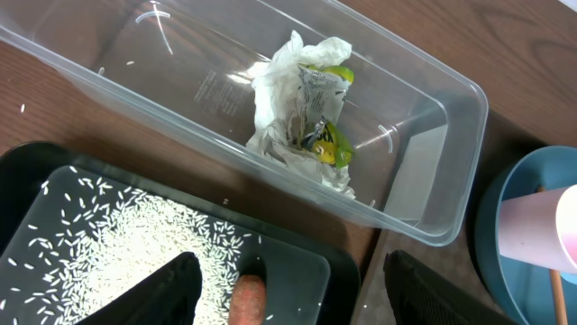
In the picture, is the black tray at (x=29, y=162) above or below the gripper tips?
Above.

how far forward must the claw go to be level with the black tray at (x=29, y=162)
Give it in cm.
11.6 centimeters.

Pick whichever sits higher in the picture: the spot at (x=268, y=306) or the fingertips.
The fingertips.

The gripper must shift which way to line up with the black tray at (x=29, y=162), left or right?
Left.

